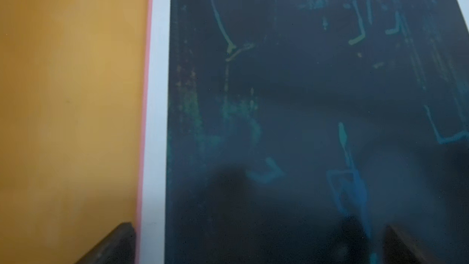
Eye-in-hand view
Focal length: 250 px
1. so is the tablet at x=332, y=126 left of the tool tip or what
No.
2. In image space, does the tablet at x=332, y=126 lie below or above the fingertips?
Above.
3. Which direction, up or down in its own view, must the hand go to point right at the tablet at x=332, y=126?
up
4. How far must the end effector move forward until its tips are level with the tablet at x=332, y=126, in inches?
1.3
